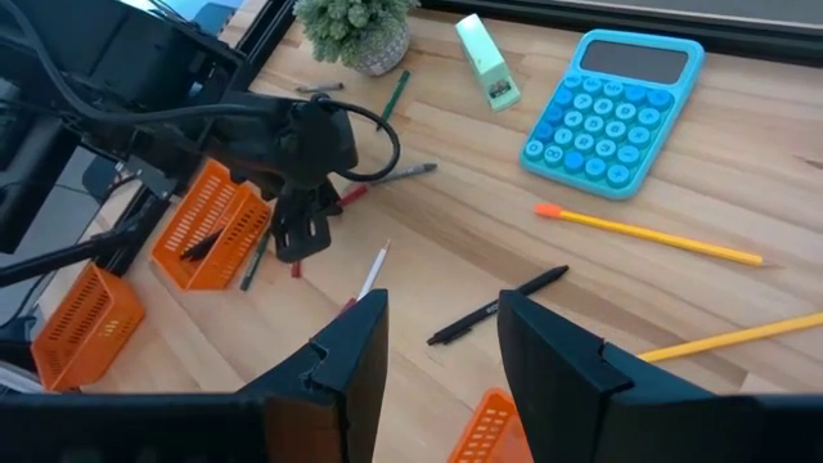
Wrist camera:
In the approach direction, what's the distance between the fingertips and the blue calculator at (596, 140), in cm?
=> The blue calculator at (596, 140): 28.5 centimeters.
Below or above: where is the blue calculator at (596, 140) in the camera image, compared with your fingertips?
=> The blue calculator at (596, 140) appears above the fingertips in the camera image.
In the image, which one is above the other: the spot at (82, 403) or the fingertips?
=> In the image, the fingertips are above the spot at (82, 403).
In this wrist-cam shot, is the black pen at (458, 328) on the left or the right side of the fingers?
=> Going by the photo, right.
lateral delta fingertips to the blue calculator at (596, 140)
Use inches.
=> Probably 6.3 inches right.
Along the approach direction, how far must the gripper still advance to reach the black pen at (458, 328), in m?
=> 0.235 meters forward.
